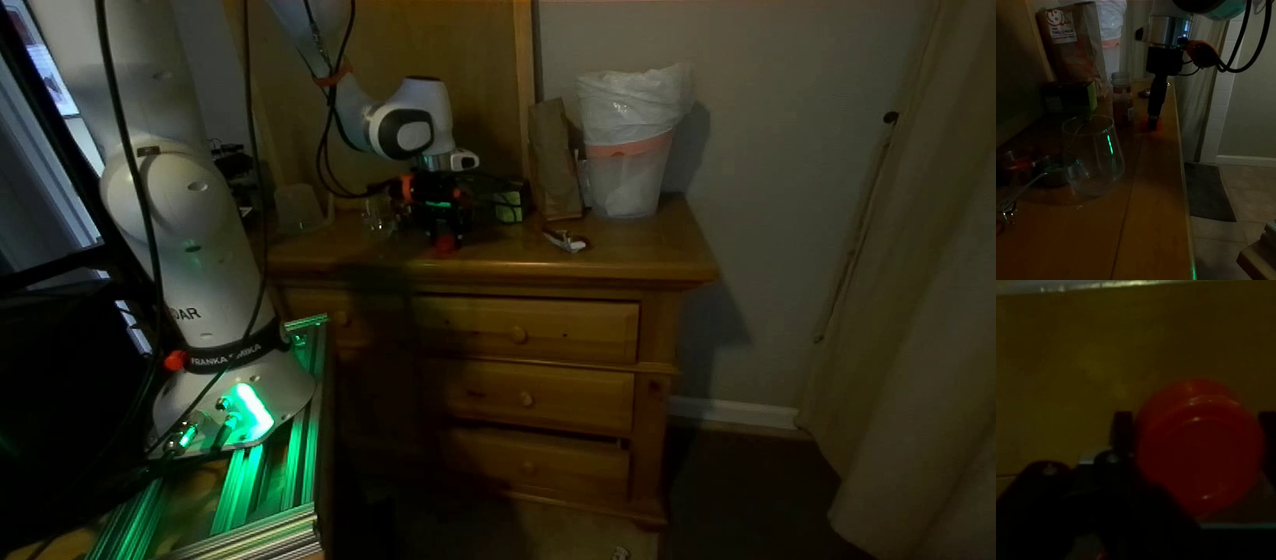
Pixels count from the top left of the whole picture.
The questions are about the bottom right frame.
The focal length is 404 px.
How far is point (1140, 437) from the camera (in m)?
0.155
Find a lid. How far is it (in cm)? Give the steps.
Location: (1201, 457)
Opposite edges: (1151, 397), (1246, 492)
Size in pixels = √((1246 − 1151)² + (492 − 397)²) = 134 px
Actual size ≈ 5.3 cm
Distance from the camera = focal length × actual size / size in pixels = 404 × 5.3 / 134 = 16.0 cm
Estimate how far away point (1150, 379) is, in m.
0.164
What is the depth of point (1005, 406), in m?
0.163
